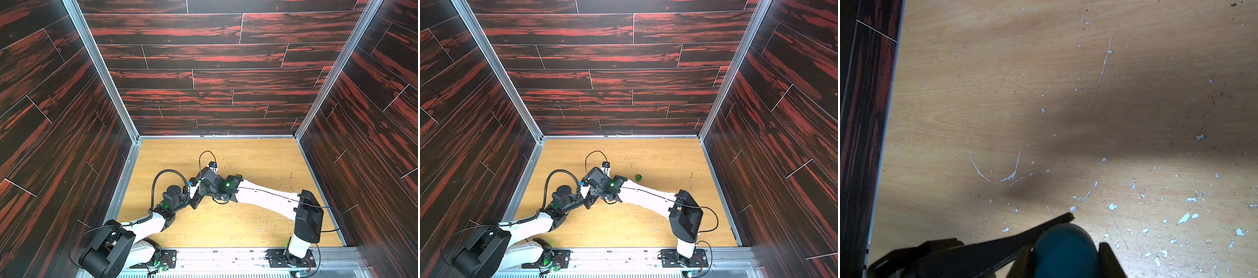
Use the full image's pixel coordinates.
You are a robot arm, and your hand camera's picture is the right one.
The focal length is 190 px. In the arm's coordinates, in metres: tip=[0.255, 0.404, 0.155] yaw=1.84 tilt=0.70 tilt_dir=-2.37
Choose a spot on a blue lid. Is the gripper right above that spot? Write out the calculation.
Blue lid: at (1065, 270)
Where the gripper would land: (1059, 255)
Offset right in the image ~ 0.006 m
Offset up in the image ~ -0.002 m
Image right, in the arm's axes = (cos(yaw), sin(yaw)) = (cos(1.84), sin(1.84)) = (-0.266, 0.964)
Image up, in the arm's axes = (-sin(yaw), cos(yaw)) = (-0.964, -0.266)
Move = offset right * image right + offset up * image up = 0.006 * (-0.266, 0.964) + (-0.002) * (-0.964, -0.266) = (0.000, 0.006) m
Target = tip + move = (0.255, 0.404) + (0.000, 0.006) = (0.255, 0.410) m
Length of the move = sqrt(0.000**2 + 0.006**2) = 0.006 m
Lined up (within 0.02 m)? 0.006 < 0.02, so yes
